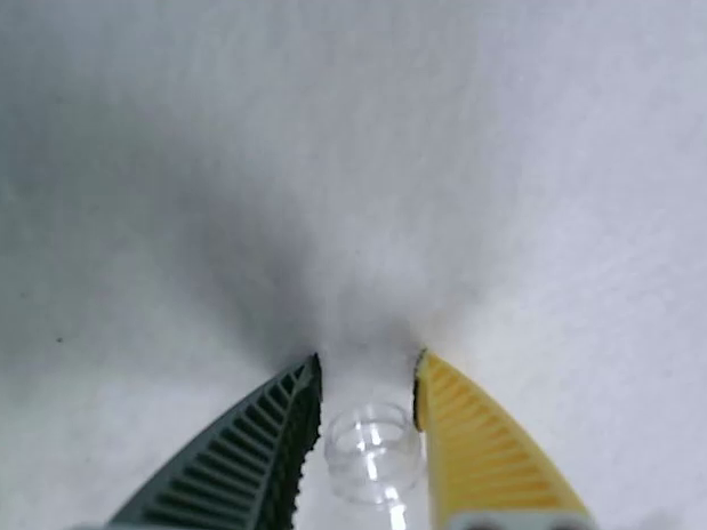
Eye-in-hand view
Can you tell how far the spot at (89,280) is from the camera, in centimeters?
11.7 centimeters from the camera.
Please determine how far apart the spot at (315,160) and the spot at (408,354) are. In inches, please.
approx 2.1 inches
